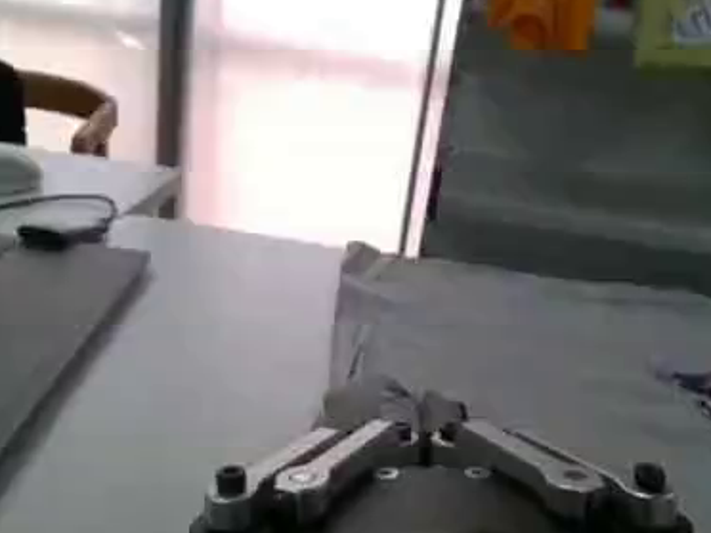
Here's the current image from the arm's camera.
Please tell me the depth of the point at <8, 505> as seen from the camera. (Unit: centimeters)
28.6 cm

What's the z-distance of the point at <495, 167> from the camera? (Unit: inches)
56.0 in

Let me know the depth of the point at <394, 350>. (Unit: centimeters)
46.6 cm

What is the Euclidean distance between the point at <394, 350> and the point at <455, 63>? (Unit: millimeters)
679 mm

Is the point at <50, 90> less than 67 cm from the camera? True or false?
false

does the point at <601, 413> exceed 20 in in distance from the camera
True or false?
false

